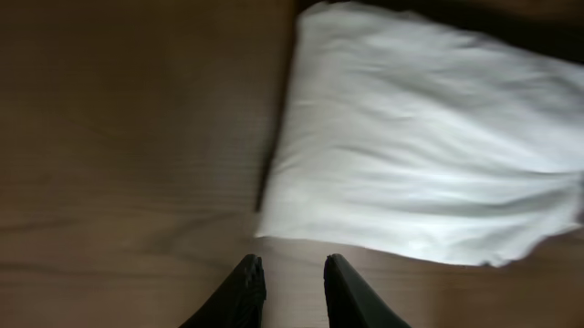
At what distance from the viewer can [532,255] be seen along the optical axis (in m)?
0.30

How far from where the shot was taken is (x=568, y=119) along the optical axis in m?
0.24

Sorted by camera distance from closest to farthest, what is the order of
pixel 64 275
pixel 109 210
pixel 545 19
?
pixel 545 19 < pixel 109 210 < pixel 64 275

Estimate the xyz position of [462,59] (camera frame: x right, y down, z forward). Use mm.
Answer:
(124, -78, 218)

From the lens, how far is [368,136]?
242 millimetres

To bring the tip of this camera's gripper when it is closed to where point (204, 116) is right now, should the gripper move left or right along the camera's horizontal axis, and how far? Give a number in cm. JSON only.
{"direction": "left", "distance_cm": 6.9}

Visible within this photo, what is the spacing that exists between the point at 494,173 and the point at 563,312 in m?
0.22

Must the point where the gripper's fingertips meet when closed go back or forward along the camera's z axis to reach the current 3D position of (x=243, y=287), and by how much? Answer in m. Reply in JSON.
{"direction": "back", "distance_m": 0.026}

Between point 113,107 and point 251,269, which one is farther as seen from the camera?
point 113,107

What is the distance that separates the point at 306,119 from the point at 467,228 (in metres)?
0.19

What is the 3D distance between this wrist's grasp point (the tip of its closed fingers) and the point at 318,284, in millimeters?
236

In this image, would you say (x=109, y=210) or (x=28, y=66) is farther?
(x=109, y=210)

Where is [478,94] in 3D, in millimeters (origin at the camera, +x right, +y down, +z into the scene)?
(144, -55, 229)

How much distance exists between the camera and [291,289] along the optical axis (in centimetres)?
31.2

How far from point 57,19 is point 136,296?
0.27m

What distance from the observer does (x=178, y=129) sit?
0.24m

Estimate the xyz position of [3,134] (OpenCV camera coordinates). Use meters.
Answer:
(-0.233, -0.024, 0.235)

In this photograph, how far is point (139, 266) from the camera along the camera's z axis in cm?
29.5

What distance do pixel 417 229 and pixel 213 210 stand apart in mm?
193

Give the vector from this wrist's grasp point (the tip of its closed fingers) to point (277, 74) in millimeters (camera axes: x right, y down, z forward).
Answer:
(-11, -101, 125)

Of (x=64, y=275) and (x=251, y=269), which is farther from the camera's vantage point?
(x=64, y=275)

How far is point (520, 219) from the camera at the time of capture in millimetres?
281

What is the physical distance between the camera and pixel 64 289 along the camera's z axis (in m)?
0.31

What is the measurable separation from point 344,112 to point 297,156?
5.2cm

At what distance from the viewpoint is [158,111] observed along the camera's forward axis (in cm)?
23.0

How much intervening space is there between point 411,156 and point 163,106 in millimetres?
205

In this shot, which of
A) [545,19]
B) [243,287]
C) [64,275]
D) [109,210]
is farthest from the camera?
[64,275]
